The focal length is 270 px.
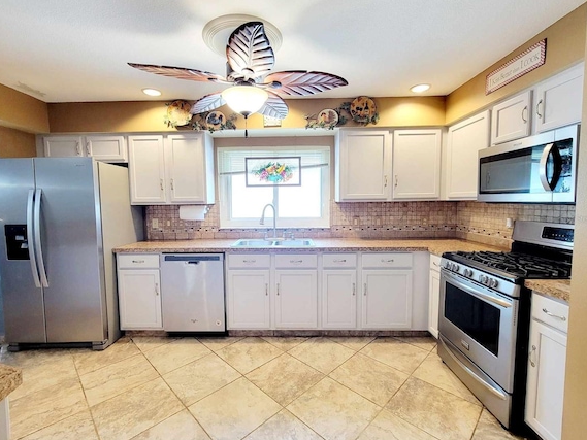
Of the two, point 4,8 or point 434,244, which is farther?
point 434,244

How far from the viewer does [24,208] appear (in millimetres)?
2267

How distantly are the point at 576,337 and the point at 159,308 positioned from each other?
290cm

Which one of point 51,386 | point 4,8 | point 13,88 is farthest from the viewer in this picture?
point 13,88

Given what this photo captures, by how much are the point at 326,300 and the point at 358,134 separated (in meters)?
1.72

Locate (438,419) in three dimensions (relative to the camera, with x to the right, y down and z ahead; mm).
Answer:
(890, 1230, 1687)

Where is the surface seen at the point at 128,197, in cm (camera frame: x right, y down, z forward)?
(-177, -24, 281)

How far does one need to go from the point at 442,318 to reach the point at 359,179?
1.46m

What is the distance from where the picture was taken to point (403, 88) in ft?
8.47

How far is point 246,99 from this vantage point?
1596mm

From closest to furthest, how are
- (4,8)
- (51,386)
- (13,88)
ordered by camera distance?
1. (4,8)
2. (51,386)
3. (13,88)

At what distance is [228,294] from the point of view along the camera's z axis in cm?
263

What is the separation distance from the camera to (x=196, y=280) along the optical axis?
260cm

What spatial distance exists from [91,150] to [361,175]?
288 centimetres

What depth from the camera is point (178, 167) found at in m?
2.83

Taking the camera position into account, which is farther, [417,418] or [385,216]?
[385,216]

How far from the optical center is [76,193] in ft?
7.50

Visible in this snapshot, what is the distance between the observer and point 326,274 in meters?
2.61

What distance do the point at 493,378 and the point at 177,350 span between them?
241 cm

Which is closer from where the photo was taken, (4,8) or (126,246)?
(4,8)

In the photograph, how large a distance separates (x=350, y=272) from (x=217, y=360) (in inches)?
56.0

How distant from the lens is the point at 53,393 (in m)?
1.87

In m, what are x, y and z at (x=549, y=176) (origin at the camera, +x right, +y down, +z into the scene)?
(1.47, -0.25, 1.59)
